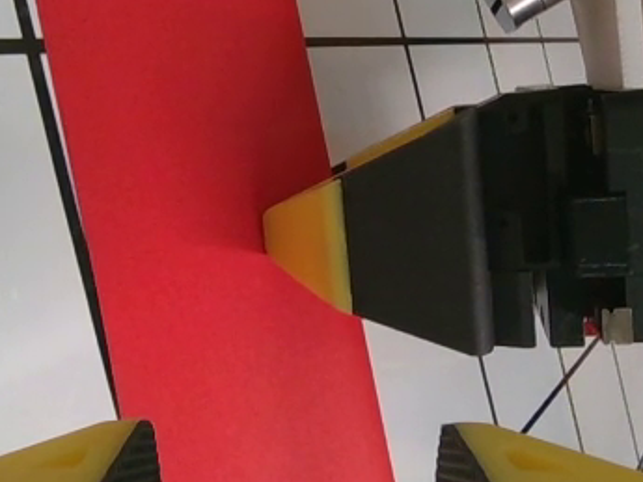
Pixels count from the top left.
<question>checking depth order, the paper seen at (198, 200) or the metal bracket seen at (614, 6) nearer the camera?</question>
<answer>The metal bracket.</answer>
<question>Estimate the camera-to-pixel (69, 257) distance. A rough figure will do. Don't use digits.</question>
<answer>Eighteen centimetres.</answer>
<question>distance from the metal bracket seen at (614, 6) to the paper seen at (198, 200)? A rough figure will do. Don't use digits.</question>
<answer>Twelve centimetres.</answer>
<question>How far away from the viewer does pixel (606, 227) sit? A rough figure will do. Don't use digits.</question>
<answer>Seventeen centimetres.</answer>
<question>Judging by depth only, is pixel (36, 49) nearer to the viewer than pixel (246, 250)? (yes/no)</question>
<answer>Yes.</answer>
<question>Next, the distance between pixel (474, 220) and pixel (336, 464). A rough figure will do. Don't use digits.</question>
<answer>Eleven centimetres.</answer>
